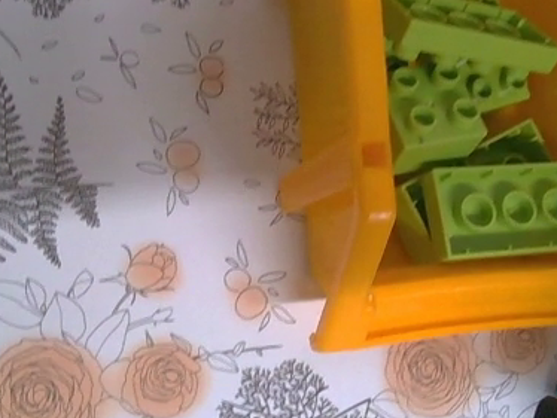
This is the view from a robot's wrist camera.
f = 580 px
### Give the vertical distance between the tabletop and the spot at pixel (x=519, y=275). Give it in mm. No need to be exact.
It's 43 mm up.

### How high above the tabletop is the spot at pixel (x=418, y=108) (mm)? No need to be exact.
Its height is 45 mm.

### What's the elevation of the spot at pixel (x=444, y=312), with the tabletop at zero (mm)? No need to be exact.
Its height is 36 mm.

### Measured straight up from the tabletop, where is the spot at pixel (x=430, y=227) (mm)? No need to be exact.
It's 29 mm up.

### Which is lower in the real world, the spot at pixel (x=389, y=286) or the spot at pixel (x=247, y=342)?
The spot at pixel (x=247, y=342) is lower.

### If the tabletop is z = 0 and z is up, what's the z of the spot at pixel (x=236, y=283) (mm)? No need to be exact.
It's 0 mm up.

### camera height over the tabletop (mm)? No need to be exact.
It's 215 mm up.

